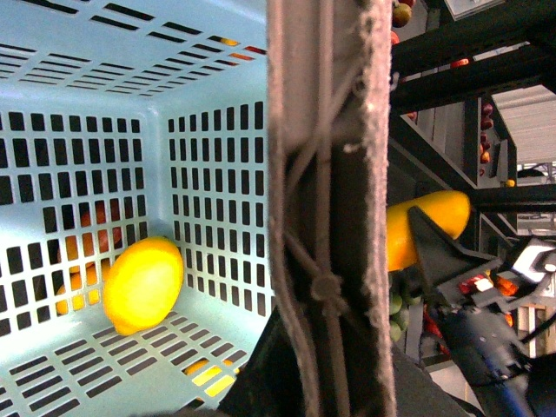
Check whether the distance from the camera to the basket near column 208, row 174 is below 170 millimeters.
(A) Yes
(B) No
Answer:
B
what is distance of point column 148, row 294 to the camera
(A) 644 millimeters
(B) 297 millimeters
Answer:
B
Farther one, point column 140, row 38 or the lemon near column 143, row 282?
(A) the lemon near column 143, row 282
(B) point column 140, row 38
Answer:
A
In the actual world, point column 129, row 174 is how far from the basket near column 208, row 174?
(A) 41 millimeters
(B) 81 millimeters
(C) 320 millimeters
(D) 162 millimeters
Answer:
B
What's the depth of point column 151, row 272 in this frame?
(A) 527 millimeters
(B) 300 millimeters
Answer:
B
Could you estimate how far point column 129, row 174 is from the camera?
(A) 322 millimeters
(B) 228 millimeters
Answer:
A
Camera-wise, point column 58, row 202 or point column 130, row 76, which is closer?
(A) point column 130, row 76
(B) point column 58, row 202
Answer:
A
